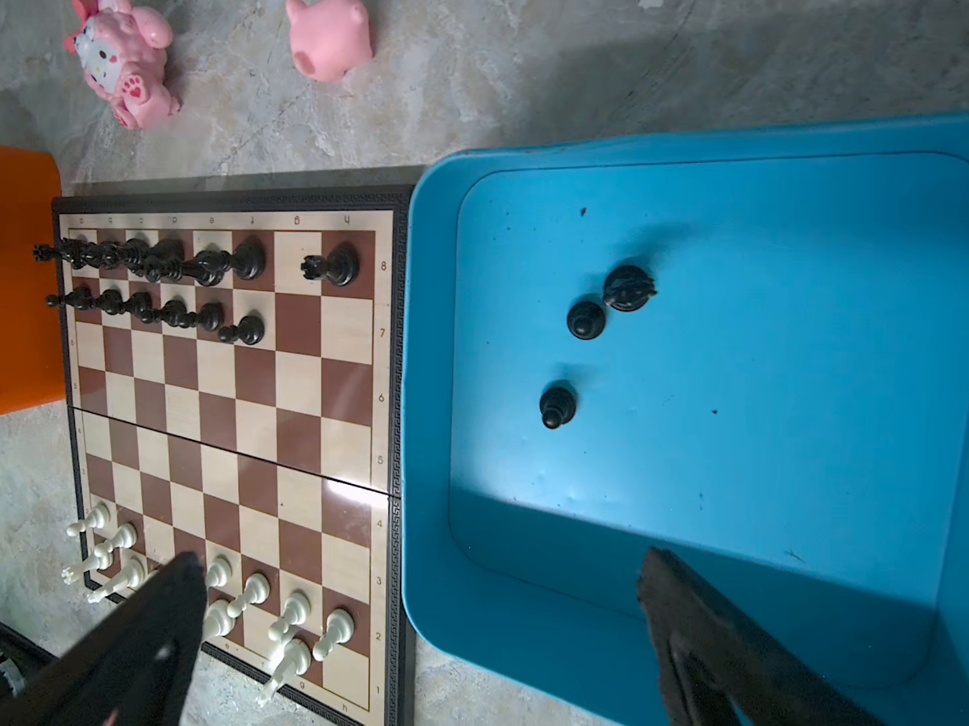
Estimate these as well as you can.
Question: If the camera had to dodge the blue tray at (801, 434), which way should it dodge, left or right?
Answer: left

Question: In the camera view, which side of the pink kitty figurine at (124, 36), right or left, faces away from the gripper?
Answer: left

